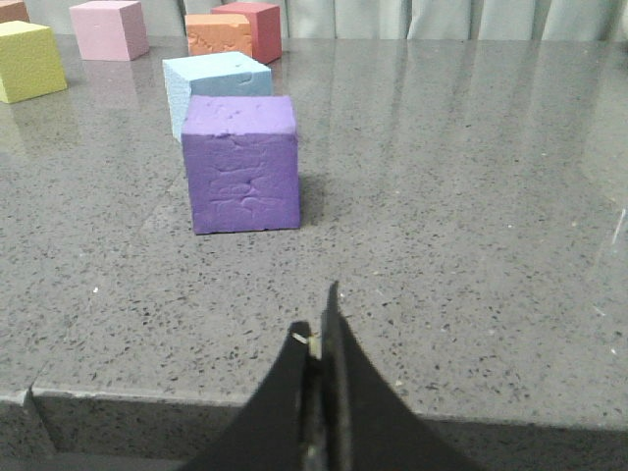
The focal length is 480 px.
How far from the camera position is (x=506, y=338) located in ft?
0.666

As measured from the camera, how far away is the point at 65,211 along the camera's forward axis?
0.958 ft

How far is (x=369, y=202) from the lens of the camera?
30.1 cm

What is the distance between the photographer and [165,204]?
0.299 metres

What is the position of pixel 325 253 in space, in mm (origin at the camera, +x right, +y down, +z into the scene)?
(8, 16, 254)

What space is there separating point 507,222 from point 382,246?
0.079 meters

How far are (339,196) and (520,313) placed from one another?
131 mm

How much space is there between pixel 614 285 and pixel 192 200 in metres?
0.213

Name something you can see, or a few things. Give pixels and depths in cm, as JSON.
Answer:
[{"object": "purple cube", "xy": [242, 161], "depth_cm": 24.9}]

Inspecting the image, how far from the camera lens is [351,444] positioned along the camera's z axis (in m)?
0.067

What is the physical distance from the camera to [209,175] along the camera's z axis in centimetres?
25.1

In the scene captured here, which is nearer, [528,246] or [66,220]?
[528,246]

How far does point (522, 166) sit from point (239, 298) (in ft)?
0.758

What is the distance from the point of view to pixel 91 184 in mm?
320

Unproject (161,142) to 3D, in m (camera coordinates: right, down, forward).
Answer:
(-0.118, -0.064, 0.382)

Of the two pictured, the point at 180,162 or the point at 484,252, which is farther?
the point at 180,162

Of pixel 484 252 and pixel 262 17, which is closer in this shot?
pixel 484 252

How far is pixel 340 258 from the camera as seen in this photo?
9.87 inches
